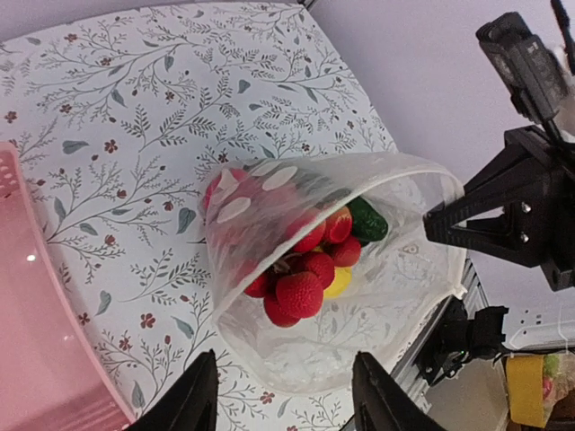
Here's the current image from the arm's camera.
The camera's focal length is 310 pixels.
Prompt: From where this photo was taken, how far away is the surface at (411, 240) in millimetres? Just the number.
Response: 208

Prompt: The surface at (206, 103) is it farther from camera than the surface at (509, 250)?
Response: Yes

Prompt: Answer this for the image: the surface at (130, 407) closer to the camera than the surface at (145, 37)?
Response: Yes

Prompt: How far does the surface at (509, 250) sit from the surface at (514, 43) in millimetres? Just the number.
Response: 117

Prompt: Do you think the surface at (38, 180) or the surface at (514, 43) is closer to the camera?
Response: surface at (514, 43)

